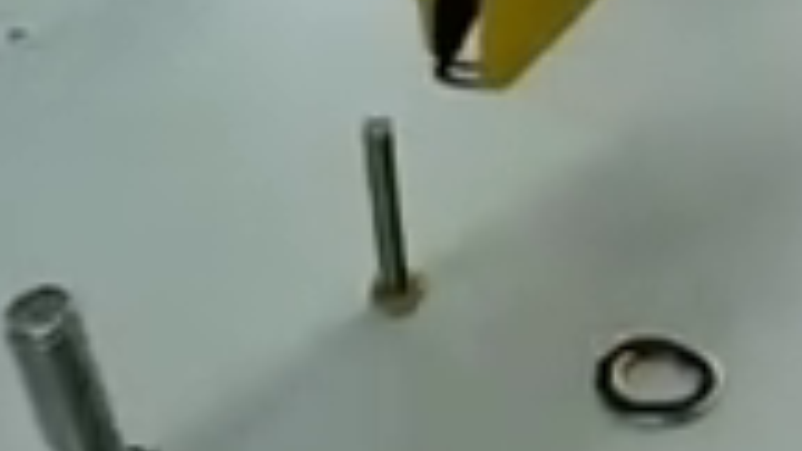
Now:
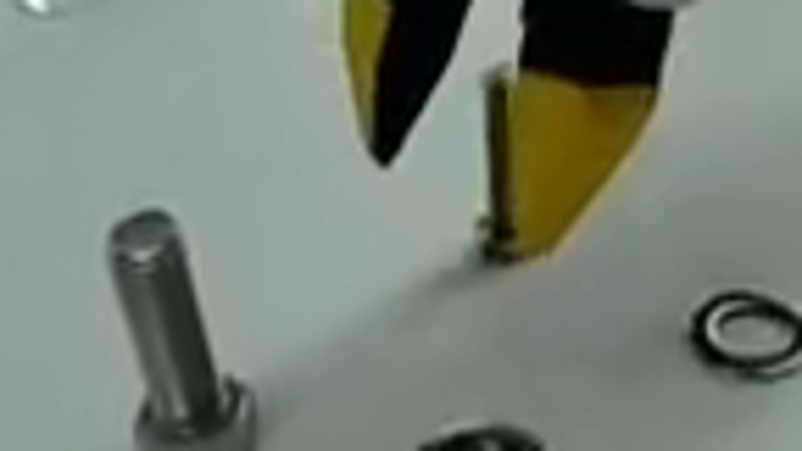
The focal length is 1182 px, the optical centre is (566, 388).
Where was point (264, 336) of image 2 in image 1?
[167, 403]
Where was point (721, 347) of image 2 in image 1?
[625, 395]
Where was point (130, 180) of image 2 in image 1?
[41, 242]
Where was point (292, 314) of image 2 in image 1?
[195, 378]
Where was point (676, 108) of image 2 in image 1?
[584, 145]
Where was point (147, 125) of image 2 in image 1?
[58, 184]
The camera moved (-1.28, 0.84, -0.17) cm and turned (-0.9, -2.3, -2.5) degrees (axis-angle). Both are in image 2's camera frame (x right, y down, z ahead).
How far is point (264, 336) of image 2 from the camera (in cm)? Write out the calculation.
Match in image 1: (167, 403)
Lens distortion: too large to triangulate
Depth ≈ 32.4 cm
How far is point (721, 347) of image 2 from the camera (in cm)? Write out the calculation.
Match in image 1: (625, 395)
Lens distortion: small
Corrected for the turn = (625, 395) rotated by (0.9, 2.3, 2.5) degrees = (673, 380)
Disparity in x = 673 - 721 = -48 px
Pixels from centre = 673 - 566 = 107 px
Depth = (focal length × move right - pixels from centre × move ahead) / disparity = (1182 × (-1.28) - 107 × (-0.17)) / (-48) = (-1512.96 - (-18.19)) / (-48) = -1494.77 / (-48) = 31.1 cm
